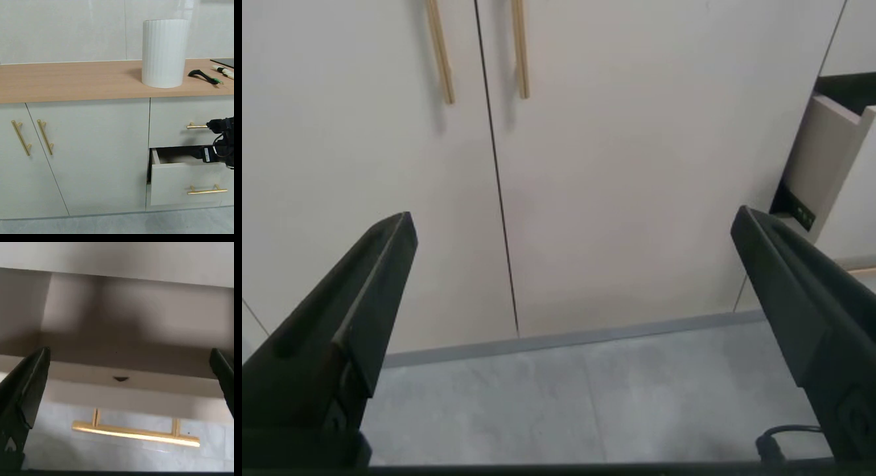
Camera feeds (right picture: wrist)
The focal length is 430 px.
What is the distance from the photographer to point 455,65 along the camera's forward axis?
0.452m

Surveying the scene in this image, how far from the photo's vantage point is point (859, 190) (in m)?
0.546

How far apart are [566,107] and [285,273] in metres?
0.434

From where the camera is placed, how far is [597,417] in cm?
77.8

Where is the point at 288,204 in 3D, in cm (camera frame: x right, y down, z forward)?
(-32.7, -4.1, 51.3)

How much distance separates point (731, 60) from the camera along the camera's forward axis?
50.8 centimetres

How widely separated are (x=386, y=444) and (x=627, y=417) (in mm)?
423

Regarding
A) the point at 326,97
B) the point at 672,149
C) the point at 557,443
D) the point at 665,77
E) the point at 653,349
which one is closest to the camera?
the point at 326,97

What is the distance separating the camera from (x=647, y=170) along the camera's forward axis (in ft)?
1.919

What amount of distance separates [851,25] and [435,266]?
0.593 m

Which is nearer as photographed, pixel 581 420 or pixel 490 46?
pixel 490 46

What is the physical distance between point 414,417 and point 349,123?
540 mm

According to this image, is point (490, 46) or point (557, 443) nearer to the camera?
point (490, 46)

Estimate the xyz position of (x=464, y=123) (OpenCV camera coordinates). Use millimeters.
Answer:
(-109, -130, 494)

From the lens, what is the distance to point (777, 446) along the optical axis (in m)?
0.732

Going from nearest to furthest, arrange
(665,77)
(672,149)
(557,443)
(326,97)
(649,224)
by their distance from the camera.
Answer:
(326,97)
(665,77)
(672,149)
(649,224)
(557,443)

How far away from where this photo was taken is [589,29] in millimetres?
455

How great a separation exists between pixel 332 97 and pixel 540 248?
0.327 metres

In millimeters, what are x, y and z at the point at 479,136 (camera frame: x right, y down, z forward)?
(-95, -118, 508)

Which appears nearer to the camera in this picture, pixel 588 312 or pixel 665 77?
pixel 665 77

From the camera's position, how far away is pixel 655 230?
656 mm

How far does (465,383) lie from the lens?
82.1 centimetres

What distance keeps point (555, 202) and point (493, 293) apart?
0.617 feet
